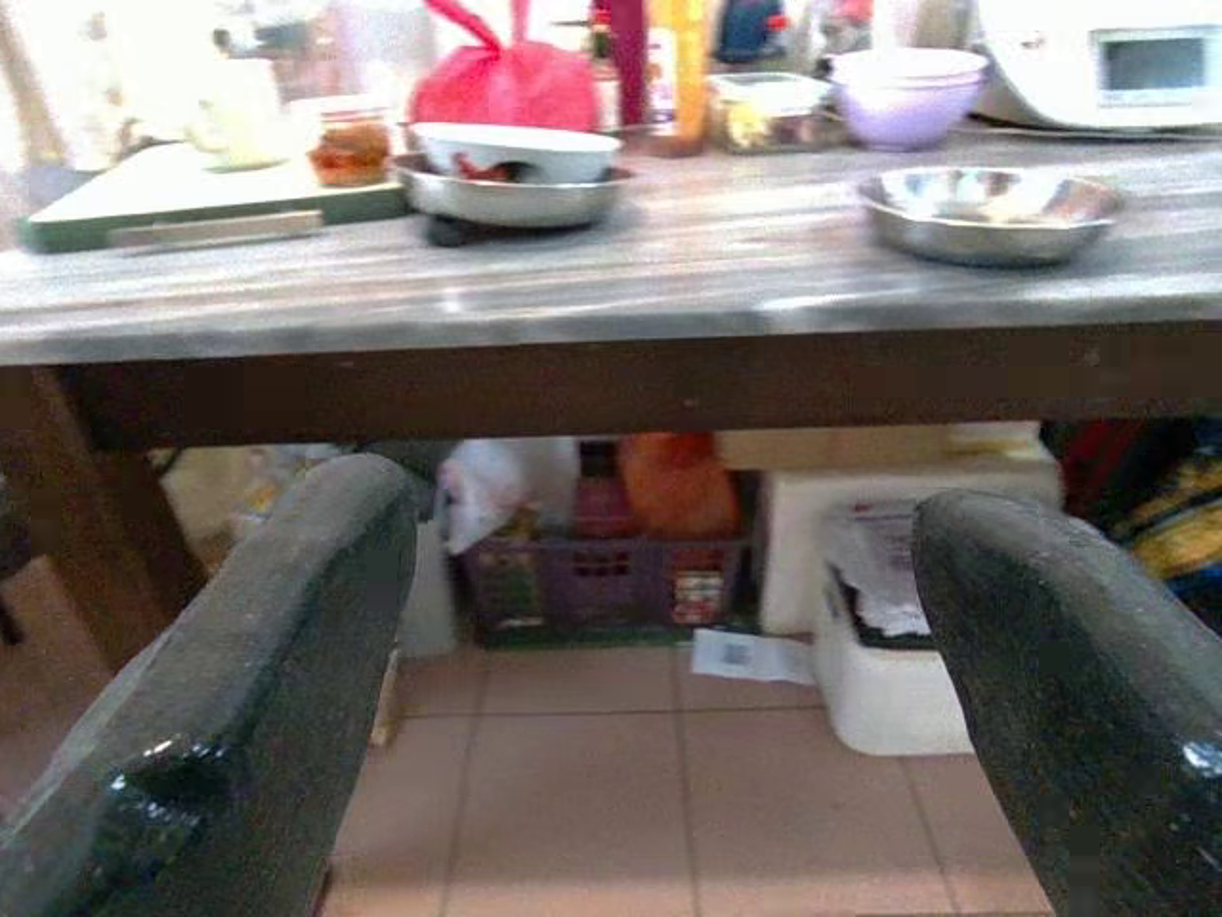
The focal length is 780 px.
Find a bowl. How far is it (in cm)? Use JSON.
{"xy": [548, 157], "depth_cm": 52.1}
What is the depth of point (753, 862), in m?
0.896
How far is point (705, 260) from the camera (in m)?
0.496
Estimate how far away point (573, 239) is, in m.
0.549
